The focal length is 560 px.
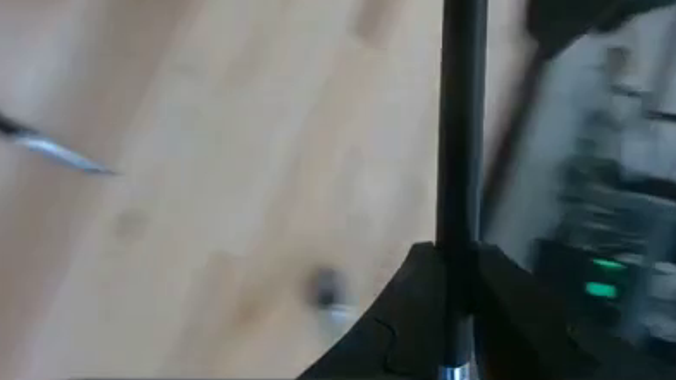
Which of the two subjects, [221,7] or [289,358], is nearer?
[221,7]

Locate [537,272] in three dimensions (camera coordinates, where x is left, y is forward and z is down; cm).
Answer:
(-101.8, 276.5, 42.1)

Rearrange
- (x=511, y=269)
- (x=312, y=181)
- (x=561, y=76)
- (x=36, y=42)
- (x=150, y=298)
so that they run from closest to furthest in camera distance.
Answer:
(x=511, y=269), (x=36, y=42), (x=150, y=298), (x=312, y=181), (x=561, y=76)

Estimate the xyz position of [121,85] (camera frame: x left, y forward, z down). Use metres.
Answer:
(0.091, 0.248, -0.045)

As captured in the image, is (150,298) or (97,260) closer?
(97,260)

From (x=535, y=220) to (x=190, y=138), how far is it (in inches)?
107.39

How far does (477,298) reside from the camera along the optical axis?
0.09 meters

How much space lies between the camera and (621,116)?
129.39 inches

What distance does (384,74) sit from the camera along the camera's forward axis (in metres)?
0.37

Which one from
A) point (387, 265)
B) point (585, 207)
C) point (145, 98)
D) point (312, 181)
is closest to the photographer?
point (145, 98)

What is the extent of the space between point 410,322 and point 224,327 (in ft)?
0.86

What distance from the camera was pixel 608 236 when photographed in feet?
9.50

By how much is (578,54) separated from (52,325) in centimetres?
291.7

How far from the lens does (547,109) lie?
2591 mm

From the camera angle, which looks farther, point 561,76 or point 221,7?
point 561,76

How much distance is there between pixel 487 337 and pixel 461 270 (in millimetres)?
16

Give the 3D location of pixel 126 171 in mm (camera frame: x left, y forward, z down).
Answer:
(92, 258, -9)

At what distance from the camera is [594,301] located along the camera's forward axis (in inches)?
101.77

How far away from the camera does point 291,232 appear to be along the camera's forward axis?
0.34 metres

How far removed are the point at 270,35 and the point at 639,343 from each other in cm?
268.7

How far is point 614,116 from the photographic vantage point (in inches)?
130.34

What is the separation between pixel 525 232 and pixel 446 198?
275.7 cm

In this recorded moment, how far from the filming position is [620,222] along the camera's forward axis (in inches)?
112.75
